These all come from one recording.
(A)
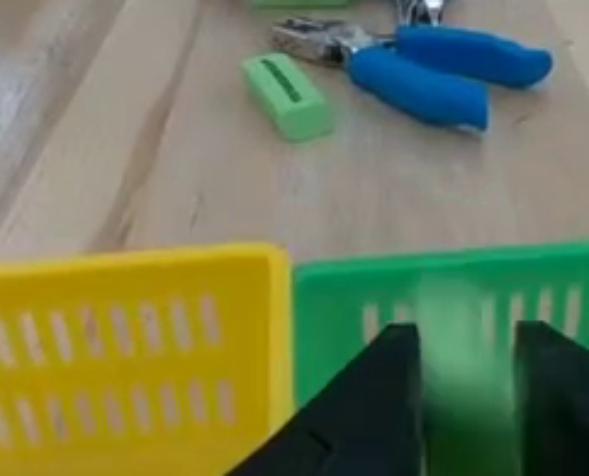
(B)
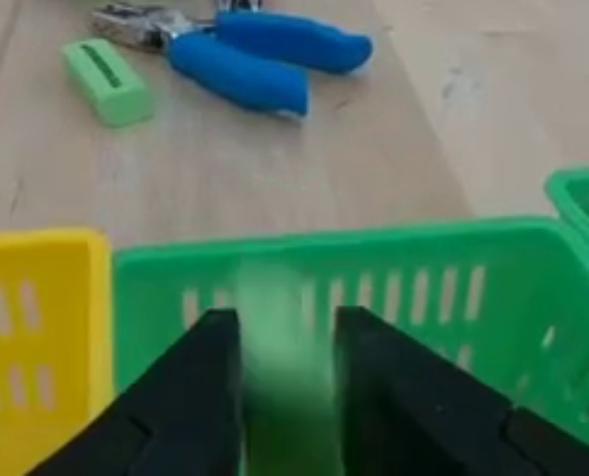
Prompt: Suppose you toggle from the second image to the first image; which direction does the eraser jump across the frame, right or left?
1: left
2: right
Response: 2

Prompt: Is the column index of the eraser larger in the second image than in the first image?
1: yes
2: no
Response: 2

